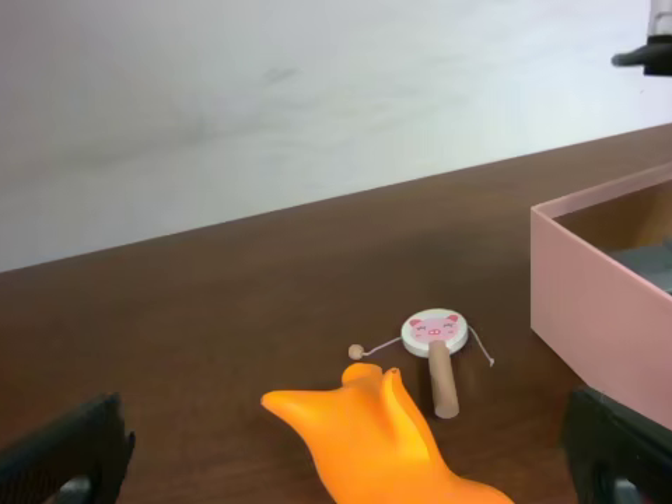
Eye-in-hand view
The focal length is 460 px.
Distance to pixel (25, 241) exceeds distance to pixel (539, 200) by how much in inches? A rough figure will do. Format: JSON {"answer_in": 7}
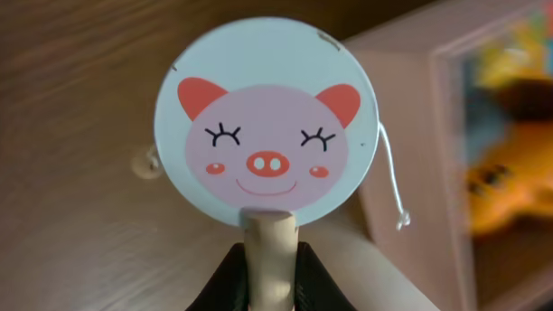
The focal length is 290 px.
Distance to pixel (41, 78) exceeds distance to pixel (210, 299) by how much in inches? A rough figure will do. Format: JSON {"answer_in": 4}
